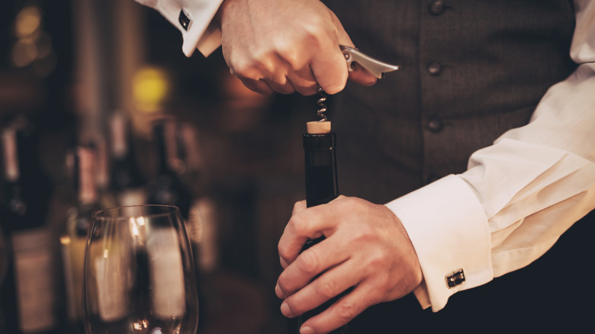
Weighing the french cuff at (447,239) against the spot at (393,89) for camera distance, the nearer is the french cuff at (447,239).
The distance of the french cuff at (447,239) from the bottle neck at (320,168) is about 149 millimetres.
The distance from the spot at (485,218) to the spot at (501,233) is 32 millimetres.
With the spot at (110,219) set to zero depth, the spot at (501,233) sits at 117 millimetres.
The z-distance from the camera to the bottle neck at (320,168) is 580 millimetres.
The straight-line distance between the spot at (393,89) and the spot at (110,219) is 470 millimetres.
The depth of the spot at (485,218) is 638 millimetres.
